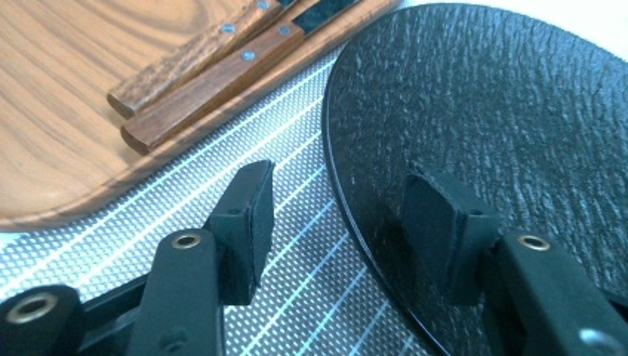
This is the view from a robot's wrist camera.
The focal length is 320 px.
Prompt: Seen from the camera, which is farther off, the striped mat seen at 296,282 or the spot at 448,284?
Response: the striped mat seen at 296,282

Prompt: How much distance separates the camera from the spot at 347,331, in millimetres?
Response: 103 millimetres from the camera.

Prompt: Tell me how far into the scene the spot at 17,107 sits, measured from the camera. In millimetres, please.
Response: About 119 millimetres from the camera.

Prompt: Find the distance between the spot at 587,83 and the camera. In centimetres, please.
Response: 17.5 centimetres or so.

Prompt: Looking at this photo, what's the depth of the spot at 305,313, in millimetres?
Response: The spot at 305,313 sits about 103 millimetres away.

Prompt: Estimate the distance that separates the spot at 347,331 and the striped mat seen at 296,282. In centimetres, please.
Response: I'd say 2.2 centimetres.

